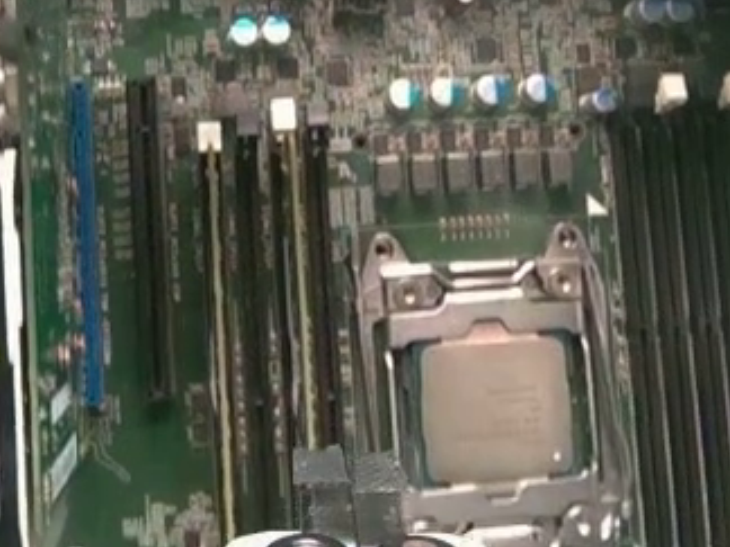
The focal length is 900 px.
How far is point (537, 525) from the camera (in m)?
0.256
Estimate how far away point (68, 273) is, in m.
0.223
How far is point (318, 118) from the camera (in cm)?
24.8
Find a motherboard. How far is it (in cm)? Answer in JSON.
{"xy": [55, 237], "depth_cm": 21.0}
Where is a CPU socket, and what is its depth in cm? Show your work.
Position in the image: (485, 352)
Edge pixels: (370, 397), (611, 386)
Apparent span = √((611 − 370)² + (397 − 386)²) = 241 px
True span ≈ 7.2 cm
Depth = focal length × true span / apparent span = 900 × 7.2 / 241 = 26.9 cm
